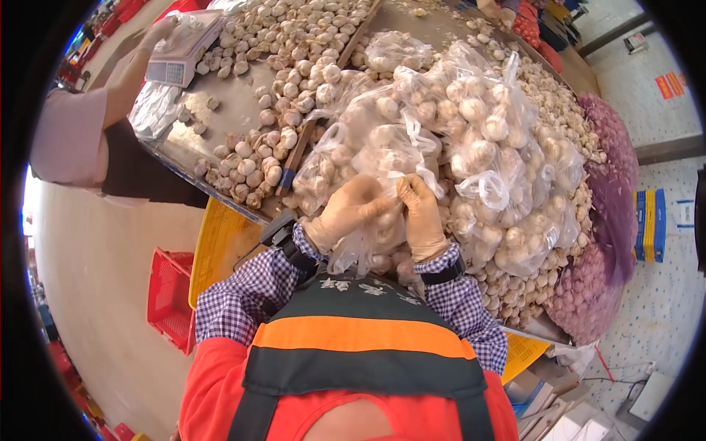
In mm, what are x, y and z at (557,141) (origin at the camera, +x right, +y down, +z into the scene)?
(430, -181, 362)

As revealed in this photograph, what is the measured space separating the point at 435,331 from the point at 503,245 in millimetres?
284

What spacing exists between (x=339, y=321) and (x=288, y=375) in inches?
3.19

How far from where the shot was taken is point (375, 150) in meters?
0.429

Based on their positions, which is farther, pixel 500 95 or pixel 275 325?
pixel 500 95

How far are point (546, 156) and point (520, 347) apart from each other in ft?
3.358

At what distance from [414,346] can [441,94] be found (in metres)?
0.456

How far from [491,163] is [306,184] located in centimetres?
37.7

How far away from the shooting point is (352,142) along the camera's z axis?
50.6 centimetres

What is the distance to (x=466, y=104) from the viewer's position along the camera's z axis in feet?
1.174

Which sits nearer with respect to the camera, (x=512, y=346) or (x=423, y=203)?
(x=423, y=203)

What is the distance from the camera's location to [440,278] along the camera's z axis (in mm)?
352

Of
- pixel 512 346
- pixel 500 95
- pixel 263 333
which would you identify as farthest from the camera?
pixel 512 346

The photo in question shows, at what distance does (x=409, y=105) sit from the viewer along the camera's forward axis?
393 mm

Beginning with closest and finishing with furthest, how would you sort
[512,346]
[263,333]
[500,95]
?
1. [263,333]
2. [500,95]
3. [512,346]

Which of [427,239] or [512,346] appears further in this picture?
[512,346]

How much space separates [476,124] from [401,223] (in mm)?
244

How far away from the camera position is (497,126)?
339mm

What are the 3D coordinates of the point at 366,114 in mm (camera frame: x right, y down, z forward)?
(-7, -211, 420)

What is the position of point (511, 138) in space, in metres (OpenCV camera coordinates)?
(0.269, -0.154, 0.347)

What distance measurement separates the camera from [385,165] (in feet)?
1.355

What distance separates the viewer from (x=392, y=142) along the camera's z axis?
1.356 ft

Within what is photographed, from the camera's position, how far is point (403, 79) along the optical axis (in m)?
0.380
